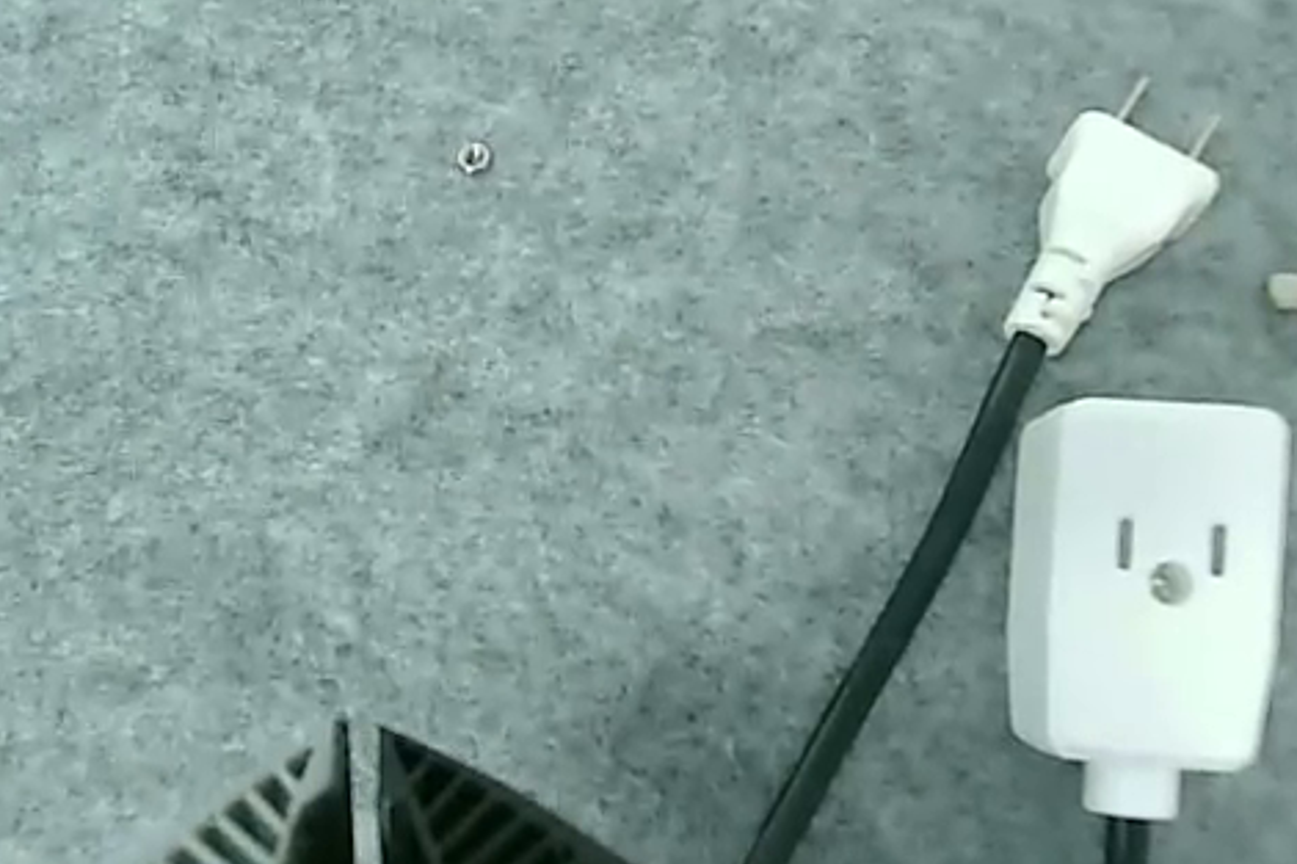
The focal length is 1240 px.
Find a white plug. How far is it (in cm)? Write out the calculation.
Location: (1146, 567)
Edge pixels: (1133, 815), (1156, 401)
Span in pixels = √((1156 - 1133)² + (815 - 401)²) = 415 px
Actual span ≈ 5.6 cm
Depth = focal length × actual span / span in pixels = 1240 × 5.6 / 415 = 16.7 cm
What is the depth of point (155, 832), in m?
0.18
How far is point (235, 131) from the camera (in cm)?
21.3
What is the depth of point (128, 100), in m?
0.22
